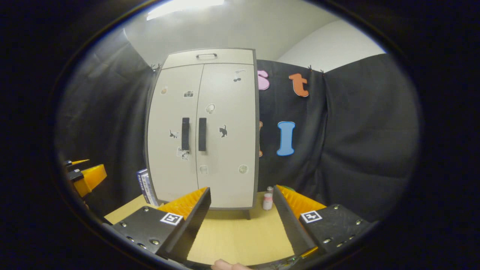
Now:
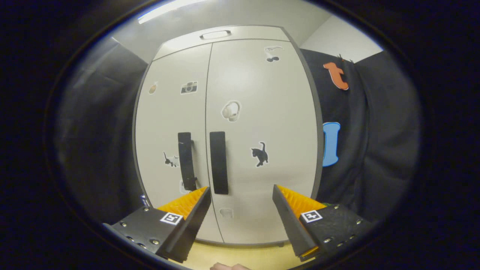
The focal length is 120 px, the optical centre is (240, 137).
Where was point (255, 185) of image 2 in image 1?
[220, 148]
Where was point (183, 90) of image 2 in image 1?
[184, 95]
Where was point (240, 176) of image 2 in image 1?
[212, 142]
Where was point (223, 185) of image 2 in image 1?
[203, 145]
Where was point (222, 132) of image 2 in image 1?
[205, 118]
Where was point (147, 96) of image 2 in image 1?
[159, 95]
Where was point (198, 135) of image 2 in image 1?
[192, 121]
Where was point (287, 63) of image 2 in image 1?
[245, 83]
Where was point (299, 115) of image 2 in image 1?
[245, 112]
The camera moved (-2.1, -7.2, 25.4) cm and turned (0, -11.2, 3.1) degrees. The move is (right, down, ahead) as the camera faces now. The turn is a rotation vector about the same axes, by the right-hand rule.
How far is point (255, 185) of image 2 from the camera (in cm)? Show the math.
Same point in image 1: (220, 148)
Lens distortion: too large to triangulate
Depth by eye ~ 25.8 cm
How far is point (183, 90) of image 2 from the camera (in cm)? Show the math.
Same point in image 1: (184, 95)
Lens distortion: too large to triangulate
Depth by eye ~ 26.6 cm
